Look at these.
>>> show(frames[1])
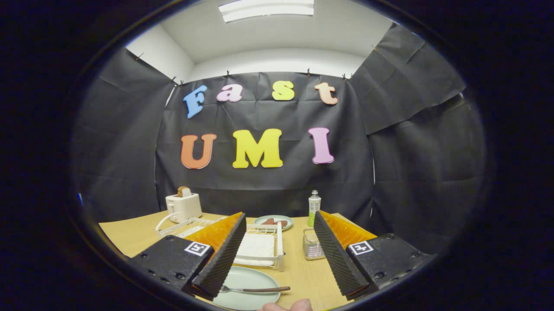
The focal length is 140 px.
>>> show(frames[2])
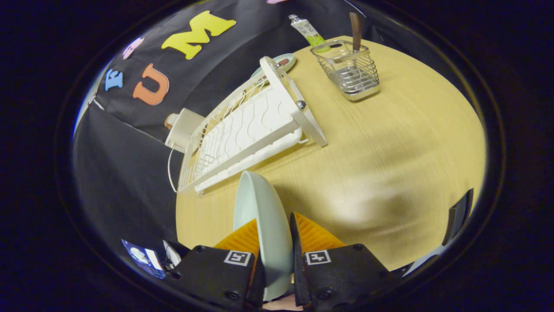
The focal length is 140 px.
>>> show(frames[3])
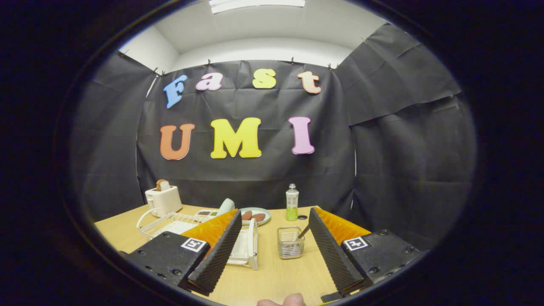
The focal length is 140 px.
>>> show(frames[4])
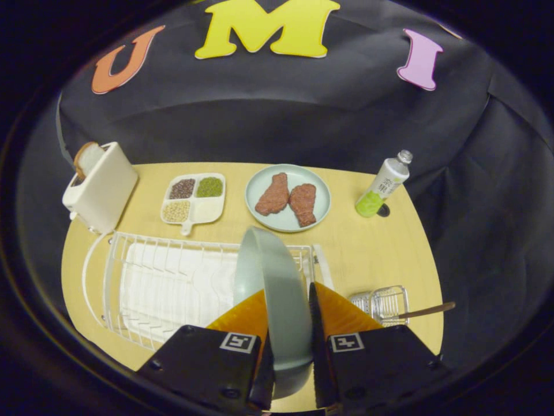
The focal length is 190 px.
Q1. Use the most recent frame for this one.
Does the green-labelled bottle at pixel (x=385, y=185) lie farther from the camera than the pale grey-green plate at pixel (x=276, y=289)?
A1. yes

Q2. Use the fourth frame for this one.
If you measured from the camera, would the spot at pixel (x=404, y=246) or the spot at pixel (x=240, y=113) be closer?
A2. the spot at pixel (x=404, y=246)

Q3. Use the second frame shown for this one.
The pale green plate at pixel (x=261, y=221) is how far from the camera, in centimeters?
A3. around 9.3 cm

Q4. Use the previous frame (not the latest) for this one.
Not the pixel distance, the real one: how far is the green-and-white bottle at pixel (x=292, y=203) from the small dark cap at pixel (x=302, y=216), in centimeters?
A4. around 14.4 cm

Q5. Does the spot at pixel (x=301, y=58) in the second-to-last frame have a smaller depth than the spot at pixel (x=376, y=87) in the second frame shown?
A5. no

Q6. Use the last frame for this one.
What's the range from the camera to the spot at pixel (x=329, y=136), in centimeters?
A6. around 56.2 cm

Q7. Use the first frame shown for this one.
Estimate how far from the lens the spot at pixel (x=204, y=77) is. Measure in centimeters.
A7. around 105.5 cm

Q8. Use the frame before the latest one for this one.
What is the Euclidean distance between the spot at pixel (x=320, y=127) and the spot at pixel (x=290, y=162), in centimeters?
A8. around 39.2 cm

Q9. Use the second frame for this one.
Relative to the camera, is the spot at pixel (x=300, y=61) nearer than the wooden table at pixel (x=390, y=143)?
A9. no

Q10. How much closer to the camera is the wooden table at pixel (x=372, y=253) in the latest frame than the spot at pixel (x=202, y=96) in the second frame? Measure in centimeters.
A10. 27.9 cm

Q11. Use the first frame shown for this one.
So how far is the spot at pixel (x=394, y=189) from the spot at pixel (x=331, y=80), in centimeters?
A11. around 131.0 cm

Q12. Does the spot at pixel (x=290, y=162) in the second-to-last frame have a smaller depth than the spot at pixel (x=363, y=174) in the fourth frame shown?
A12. no

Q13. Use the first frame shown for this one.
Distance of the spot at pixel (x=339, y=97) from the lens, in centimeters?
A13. around 110.3 cm

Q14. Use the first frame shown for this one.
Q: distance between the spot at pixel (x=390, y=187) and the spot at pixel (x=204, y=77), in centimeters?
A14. around 204.6 cm

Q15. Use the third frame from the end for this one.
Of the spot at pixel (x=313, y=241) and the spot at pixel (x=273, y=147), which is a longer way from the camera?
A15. the spot at pixel (x=273, y=147)

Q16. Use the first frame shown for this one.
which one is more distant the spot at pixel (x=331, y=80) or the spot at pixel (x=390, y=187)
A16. the spot at pixel (x=331, y=80)

